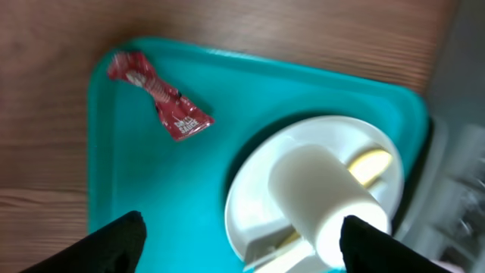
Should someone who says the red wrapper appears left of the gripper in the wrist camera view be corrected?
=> no
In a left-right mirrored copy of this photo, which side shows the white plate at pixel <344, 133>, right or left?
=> left
